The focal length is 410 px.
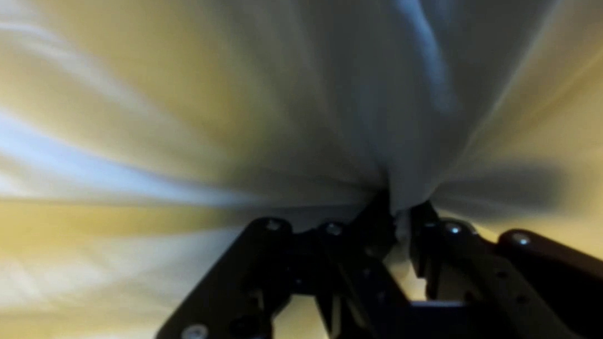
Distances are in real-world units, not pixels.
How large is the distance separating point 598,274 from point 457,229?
0.037 meters

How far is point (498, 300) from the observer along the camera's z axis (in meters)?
0.086

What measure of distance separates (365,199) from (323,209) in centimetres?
1.6

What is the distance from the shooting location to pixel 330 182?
146 mm

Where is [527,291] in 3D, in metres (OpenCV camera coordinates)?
(0.050, 0.027, 0.089)

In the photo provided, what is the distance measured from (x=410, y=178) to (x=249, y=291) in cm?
6.6

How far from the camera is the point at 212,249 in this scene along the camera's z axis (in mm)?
153

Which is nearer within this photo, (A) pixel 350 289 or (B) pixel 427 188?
(A) pixel 350 289

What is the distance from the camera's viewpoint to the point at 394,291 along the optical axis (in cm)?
9.0

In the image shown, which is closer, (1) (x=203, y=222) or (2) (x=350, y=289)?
(2) (x=350, y=289)

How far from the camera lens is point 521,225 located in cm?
13.9

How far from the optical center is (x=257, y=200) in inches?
5.77

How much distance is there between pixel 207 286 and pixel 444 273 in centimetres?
6.6

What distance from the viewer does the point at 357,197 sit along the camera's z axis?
0.148m

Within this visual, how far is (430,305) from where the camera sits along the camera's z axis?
91mm

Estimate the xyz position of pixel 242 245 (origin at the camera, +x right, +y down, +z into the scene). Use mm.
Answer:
(-16, 21, 113)

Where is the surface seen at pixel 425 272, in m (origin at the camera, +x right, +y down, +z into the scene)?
(0.041, 0.034, 0.133)

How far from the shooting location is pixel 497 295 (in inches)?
3.45

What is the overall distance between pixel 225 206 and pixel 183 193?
1.6cm

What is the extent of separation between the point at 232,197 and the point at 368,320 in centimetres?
7.8
